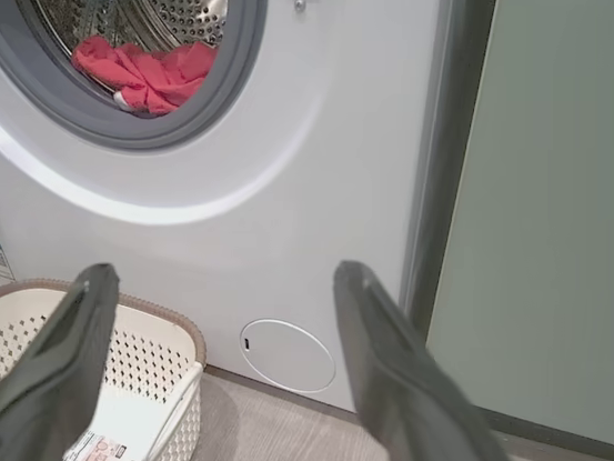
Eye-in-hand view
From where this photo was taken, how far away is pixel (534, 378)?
55.9 centimetres
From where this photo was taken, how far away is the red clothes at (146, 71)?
60.4 centimetres
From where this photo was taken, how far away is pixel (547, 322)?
51.9 centimetres
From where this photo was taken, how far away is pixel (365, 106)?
44.1 centimetres
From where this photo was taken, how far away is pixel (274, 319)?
61.2 centimetres
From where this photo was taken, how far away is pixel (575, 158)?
43.4 centimetres
